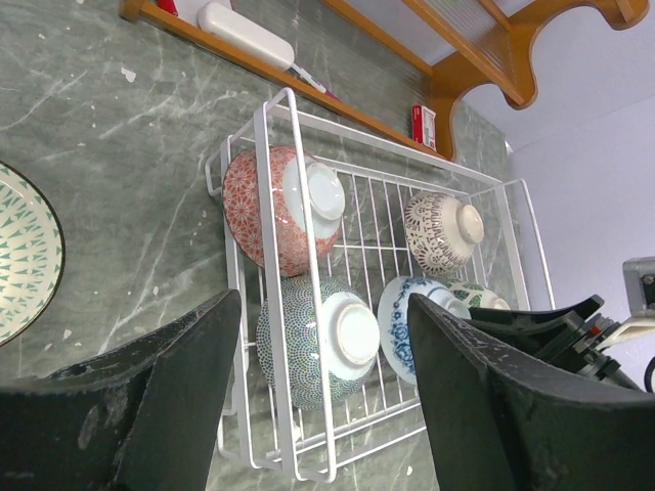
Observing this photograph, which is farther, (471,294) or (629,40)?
(629,40)

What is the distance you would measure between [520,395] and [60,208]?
0.320m

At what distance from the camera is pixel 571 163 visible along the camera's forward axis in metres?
0.841

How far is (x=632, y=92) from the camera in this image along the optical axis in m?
0.748

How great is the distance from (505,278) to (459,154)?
9.72 inches

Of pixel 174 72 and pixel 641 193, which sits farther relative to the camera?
pixel 641 193

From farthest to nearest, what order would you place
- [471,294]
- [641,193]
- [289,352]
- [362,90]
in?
[641,193]
[362,90]
[471,294]
[289,352]

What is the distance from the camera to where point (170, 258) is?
33.3cm

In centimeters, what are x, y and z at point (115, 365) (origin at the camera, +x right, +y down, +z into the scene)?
(-4.1, 2.3, 7.8)

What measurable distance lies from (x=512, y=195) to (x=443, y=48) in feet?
1.252

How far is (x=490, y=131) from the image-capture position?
869 mm

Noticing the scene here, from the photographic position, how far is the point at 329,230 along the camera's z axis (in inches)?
12.98

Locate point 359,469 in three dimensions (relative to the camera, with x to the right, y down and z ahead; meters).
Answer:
(0.035, 0.230, 0.414)

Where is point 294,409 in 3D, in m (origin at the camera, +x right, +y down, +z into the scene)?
(-0.030, 0.153, 0.379)

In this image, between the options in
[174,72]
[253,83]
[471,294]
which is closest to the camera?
[174,72]

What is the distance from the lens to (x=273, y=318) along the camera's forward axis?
268 mm

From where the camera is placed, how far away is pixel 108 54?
33.6cm

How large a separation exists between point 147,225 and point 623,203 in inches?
32.81

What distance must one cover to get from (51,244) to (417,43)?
24.57 inches

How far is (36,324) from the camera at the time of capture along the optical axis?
0.860 feet

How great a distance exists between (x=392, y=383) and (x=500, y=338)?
0.179m

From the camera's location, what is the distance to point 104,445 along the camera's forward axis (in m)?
0.063
